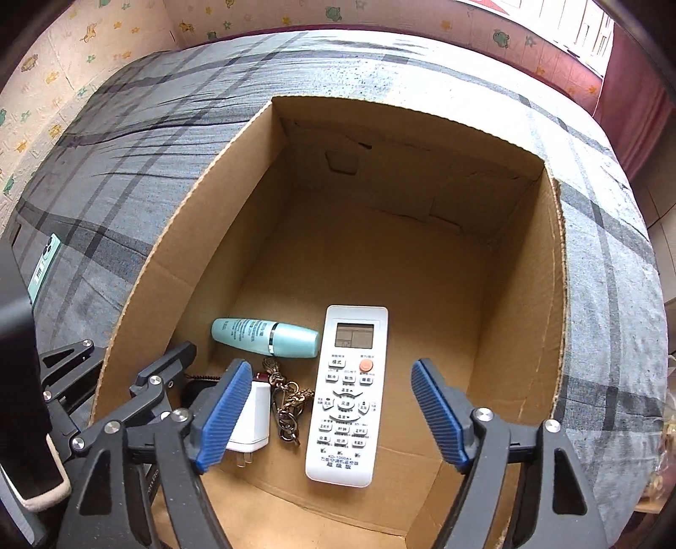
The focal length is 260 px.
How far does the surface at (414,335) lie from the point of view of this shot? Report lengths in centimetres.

Approximately 20 centimetres.

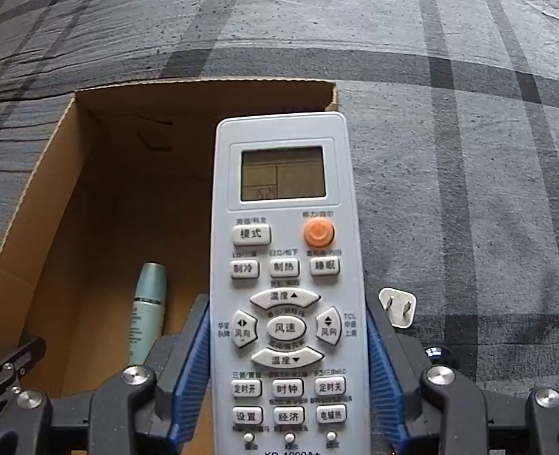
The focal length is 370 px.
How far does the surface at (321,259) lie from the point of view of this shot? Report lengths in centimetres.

Approximately 11 centimetres.

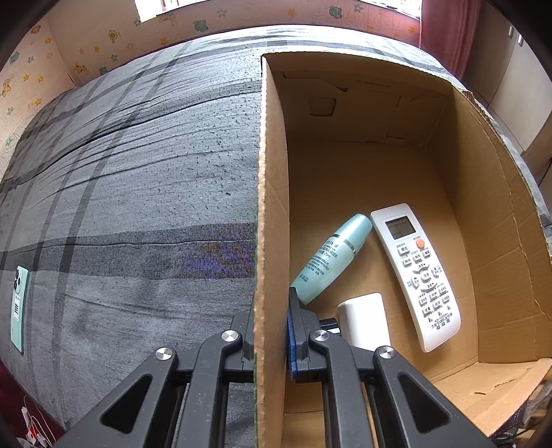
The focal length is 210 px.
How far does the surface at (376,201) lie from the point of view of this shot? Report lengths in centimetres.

Approximately 20 centimetres.

